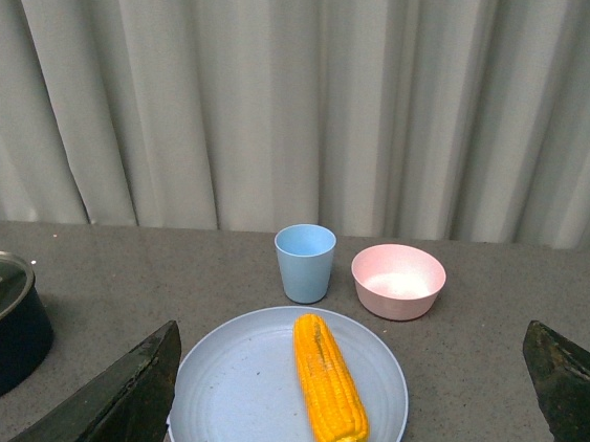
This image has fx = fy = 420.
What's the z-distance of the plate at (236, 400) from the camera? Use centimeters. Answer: Roughly 41 centimeters from the viewpoint.
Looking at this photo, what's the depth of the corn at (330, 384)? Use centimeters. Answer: About 37 centimeters from the camera.
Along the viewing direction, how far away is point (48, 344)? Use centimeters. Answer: I'd estimate 49 centimeters.
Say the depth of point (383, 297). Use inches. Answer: The camera is 20 inches from point (383, 297).
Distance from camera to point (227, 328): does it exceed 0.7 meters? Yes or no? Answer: No
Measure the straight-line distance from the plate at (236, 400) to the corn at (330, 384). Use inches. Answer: 4 inches
